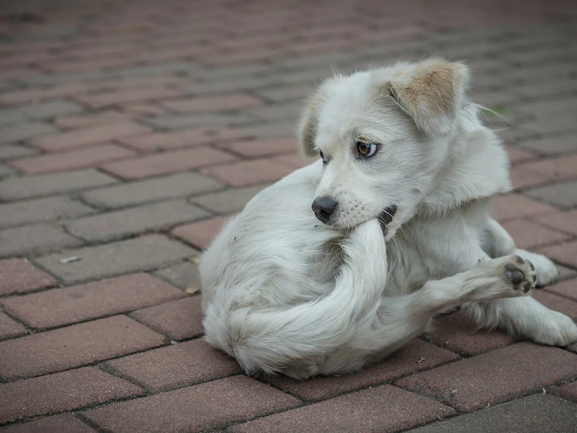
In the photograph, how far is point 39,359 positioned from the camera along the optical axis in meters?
2.42

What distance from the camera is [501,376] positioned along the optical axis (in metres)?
2.39

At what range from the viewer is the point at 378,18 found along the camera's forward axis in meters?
7.66

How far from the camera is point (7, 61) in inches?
242

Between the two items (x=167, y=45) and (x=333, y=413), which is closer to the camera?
(x=333, y=413)

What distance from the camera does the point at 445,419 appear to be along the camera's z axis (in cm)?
214

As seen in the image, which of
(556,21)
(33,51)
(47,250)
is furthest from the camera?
(556,21)

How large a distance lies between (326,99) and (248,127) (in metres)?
2.06

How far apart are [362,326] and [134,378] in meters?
0.74

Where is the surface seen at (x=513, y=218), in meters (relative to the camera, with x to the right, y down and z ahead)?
(1.12, 0.01, 3.66)

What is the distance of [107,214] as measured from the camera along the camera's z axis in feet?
11.9

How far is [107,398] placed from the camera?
221 centimetres

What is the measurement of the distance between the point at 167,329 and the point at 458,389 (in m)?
1.05

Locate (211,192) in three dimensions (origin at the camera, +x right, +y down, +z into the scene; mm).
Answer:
(-408, -125, 3892)

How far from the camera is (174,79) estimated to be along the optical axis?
19.1 ft

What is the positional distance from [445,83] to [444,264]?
0.65 metres

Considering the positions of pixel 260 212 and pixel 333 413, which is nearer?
pixel 333 413

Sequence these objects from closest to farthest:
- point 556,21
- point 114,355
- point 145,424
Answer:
point 145,424 → point 114,355 → point 556,21

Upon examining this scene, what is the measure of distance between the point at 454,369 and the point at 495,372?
129 millimetres

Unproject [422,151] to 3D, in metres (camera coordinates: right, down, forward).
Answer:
(0.48, -0.23, 2.66)

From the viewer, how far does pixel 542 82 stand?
574cm

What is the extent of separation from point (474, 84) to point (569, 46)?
1.72 metres

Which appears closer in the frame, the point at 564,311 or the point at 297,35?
the point at 564,311
